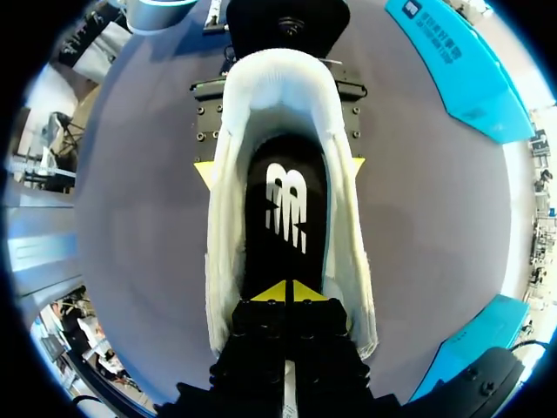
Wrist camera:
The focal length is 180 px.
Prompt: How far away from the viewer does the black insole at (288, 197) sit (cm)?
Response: The image puts the black insole at (288, 197) at a depth of 12.2 cm.

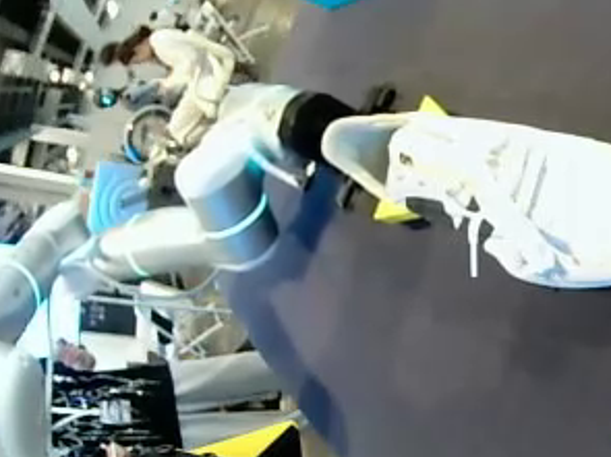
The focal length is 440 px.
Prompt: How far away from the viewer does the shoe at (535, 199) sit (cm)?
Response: The image puts the shoe at (535, 199) at a depth of 23.5 cm.

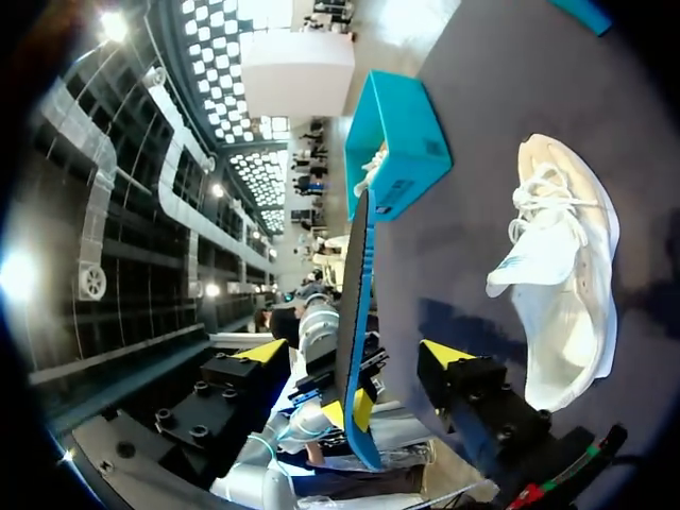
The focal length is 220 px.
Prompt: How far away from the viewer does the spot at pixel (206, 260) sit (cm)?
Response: The image puts the spot at pixel (206, 260) at a depth of 644.2 cm.

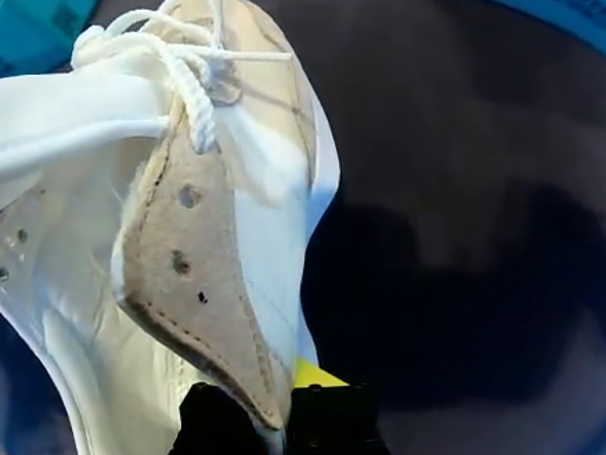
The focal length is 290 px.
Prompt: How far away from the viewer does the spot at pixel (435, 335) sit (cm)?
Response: The image puts the spot at pixel (435, 335) at a depth of 17.7 cm.

